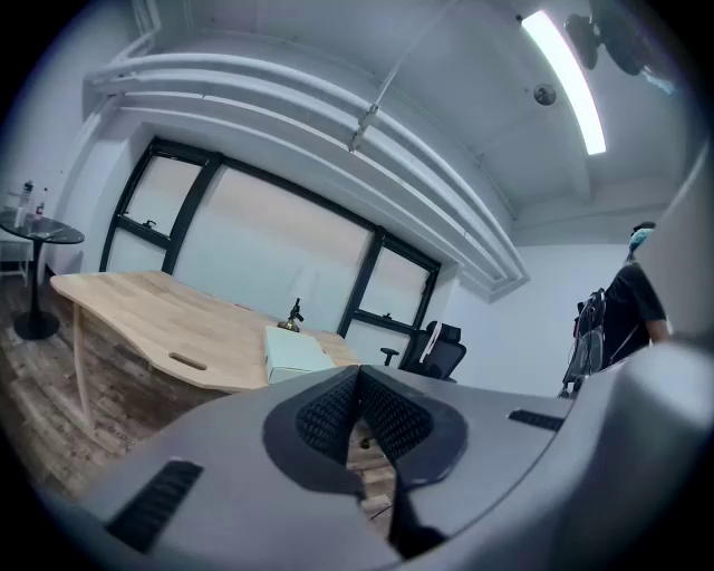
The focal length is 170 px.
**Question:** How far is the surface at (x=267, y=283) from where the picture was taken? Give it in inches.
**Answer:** 50.8 inches

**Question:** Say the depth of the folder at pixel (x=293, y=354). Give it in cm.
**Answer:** 53.2 centimetres

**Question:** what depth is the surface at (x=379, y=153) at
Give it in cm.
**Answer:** 90.9 centimetres

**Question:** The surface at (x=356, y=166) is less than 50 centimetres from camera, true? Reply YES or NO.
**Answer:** NO

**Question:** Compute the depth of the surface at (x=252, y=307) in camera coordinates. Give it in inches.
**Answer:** 49.5 inches

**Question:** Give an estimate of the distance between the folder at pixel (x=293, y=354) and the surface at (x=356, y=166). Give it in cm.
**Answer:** 127.2 centimetres

